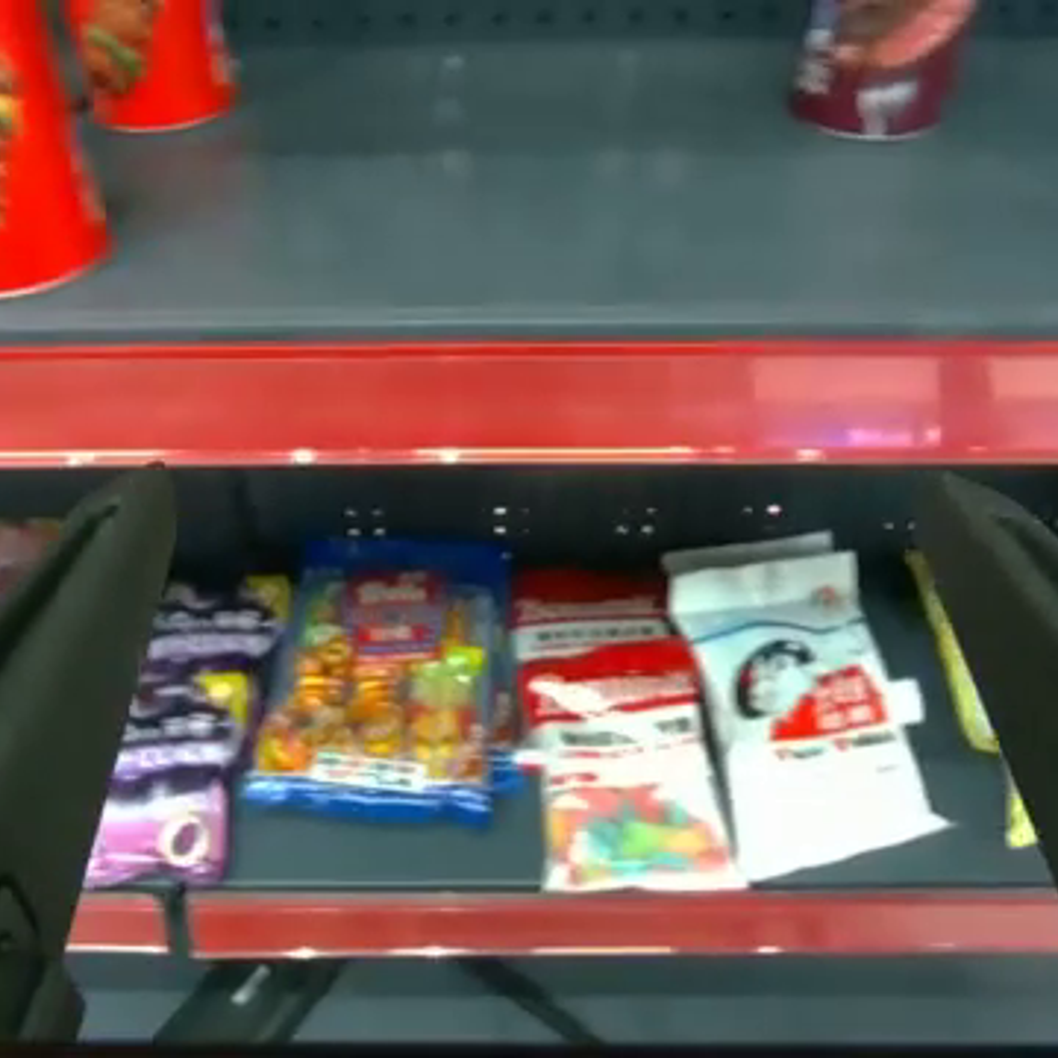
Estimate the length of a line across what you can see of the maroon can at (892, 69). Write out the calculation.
Physical span ≈ 6.0 cm
Opposite edges: (800, 69), (953, 69)
Apparent span = 953 - 800 = 153 px
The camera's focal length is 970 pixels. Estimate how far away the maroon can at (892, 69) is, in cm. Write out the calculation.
Distance = focal length * physical span / apparent span = 970 * 6.0 / 153 = 38.0 cm
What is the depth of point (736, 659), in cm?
65.5
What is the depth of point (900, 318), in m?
0.304
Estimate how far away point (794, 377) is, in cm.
30.5
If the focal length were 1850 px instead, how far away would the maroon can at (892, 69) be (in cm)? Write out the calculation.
Distance = focal length * physical span / apparent span = 1850 * 6.0 / 153 = 72.5 cm
